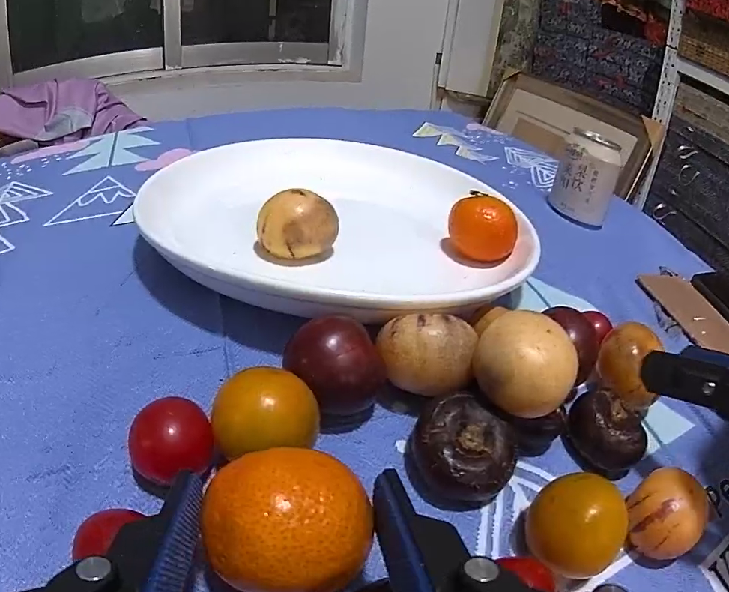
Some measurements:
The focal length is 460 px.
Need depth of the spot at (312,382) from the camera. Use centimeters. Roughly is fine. About 16cm
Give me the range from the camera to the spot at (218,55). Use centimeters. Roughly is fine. About 127cm
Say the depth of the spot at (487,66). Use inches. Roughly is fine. About 60in
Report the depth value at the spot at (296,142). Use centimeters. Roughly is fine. About 38cm
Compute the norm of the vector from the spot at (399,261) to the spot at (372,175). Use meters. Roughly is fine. About 0.13m
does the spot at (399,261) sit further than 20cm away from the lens Yep
